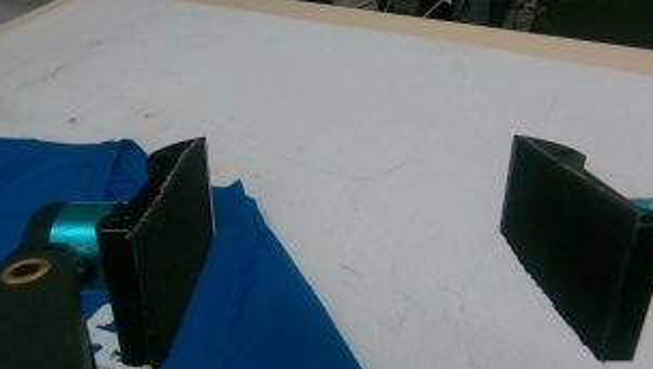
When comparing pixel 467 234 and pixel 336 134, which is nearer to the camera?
pixel 467 234

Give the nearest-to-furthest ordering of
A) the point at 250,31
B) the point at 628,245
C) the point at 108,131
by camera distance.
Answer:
1. the point at 628,245
2. the point at 108,131
3. the point at 250,31

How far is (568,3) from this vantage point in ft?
3.13

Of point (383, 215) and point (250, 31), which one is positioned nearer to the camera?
point (383, 215)

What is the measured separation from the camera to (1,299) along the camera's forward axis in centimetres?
6.0

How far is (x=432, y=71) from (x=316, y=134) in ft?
0.40

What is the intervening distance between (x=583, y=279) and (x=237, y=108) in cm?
34.7

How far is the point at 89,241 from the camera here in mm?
75

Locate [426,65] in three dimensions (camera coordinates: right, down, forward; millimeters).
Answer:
(87, -105, 409)

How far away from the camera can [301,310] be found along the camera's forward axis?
9.34 inches

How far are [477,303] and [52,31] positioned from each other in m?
0.62

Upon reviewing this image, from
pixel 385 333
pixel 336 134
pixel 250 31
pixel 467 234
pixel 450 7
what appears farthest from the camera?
pixel 450 7

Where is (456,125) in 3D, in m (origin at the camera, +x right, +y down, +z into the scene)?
(0.094, -0.043, 0.343)

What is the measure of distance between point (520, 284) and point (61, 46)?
0.56 metres

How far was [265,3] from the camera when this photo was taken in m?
0.56

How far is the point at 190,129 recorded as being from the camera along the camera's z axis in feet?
1.25

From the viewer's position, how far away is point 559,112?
1.115 feet

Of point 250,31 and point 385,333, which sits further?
point 250,31

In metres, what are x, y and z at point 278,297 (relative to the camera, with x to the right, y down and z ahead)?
(-0.025, 0.058, 0.243)

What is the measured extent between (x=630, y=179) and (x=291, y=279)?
0.696 ft

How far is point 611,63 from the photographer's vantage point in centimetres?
37.9

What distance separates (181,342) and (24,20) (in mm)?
614

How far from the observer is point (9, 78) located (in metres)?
0.50
